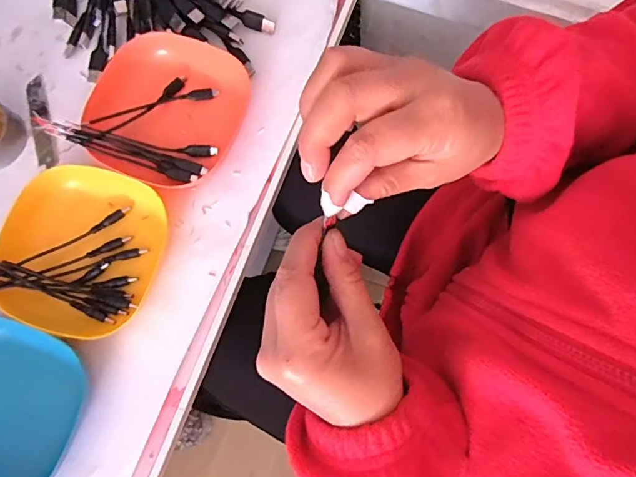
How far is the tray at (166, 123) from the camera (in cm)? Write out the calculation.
Endpoints: (198, 40), (134, 178)
Physical span ≈ 14.0 cm
Span in pixels = √((198 − 134)² + (178 − 40)²) = 152 px
Focal length ≈ 460 px
Distance from the camera = focal length × physical span / span in pixels = 460 × 14.0 / 152 = 42.4 cm
